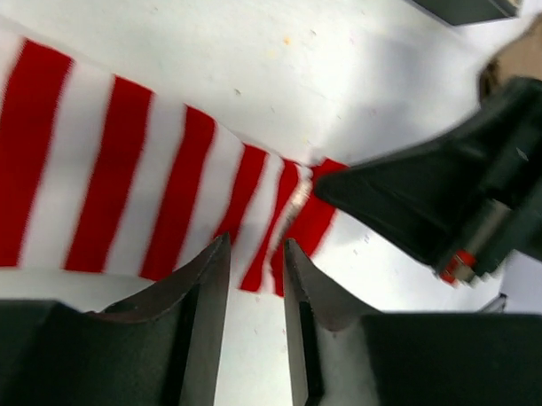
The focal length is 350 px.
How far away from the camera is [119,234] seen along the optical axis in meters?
0.15

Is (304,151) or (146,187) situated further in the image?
(304,151)

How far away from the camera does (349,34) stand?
22.5 cm

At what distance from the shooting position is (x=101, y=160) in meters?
0.14

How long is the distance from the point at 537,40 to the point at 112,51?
0.52m

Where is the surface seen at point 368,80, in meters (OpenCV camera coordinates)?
(0.070, -0.088, 0.249)

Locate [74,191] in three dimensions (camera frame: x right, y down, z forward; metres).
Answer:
(-0.079, -0.004, 0.138)

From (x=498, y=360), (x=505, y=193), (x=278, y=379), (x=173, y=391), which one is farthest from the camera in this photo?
(x=278, y=379)

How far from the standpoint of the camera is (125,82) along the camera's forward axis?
14.2cm

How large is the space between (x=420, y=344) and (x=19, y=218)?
0.14 metres

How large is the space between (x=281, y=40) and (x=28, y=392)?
19.5 centimetres

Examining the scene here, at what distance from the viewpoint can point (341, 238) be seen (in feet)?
0.89

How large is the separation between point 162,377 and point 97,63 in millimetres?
124

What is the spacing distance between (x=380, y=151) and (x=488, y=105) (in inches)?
4.54

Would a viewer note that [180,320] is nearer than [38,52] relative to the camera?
Yes

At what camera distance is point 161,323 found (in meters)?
0.06

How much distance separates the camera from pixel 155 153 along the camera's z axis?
0.16 m

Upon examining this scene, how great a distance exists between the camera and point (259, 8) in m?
0.18

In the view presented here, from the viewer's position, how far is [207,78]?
0.549ft

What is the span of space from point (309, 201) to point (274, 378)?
0.14m

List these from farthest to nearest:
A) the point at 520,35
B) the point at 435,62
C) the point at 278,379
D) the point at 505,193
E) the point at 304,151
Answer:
the point at 520,35
the point at 435,62
the point at 278,379
the point at 304,151
the point at 505,193

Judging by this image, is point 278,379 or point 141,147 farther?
point 278,379

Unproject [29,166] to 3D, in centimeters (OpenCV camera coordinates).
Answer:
(-8.9, -1.4, 12.7)
